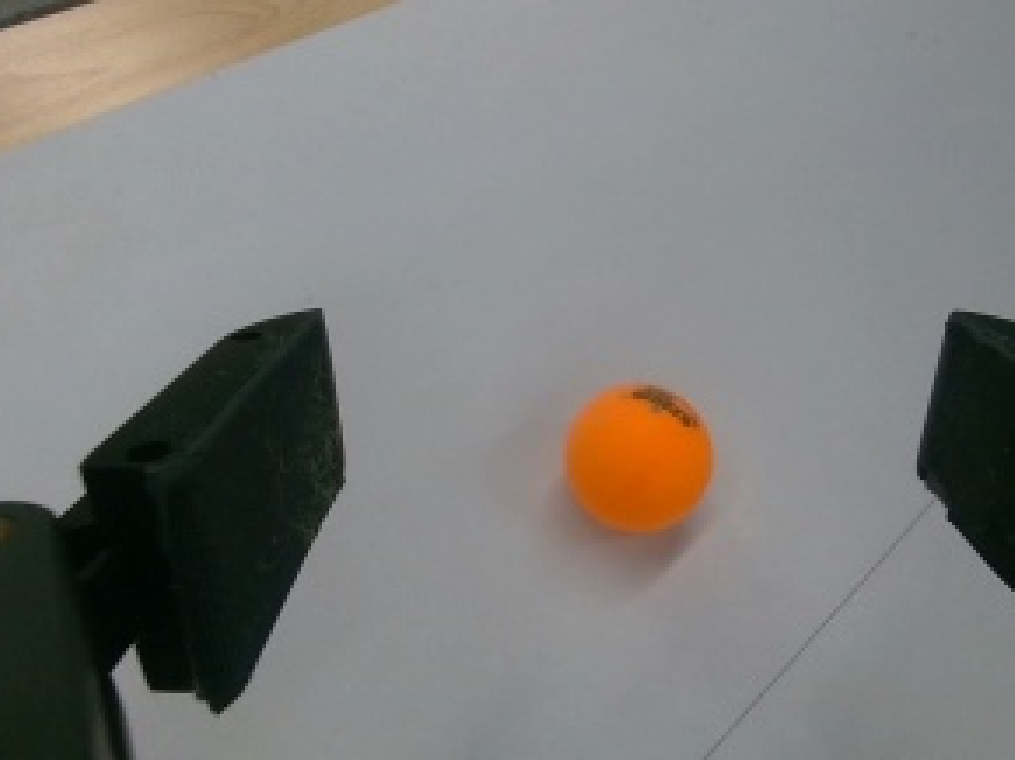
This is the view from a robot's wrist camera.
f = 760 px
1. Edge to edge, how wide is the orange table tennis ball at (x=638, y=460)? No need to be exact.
4 cm.
